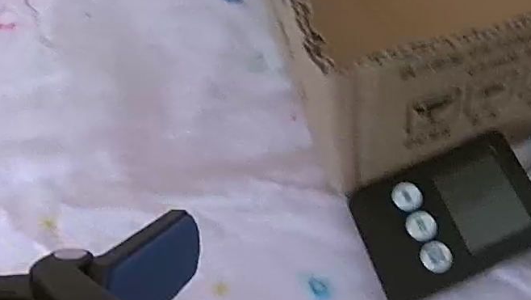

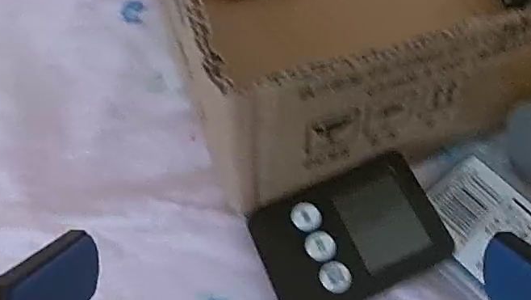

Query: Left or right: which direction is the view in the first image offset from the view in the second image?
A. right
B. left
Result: B
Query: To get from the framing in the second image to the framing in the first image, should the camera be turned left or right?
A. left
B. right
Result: A
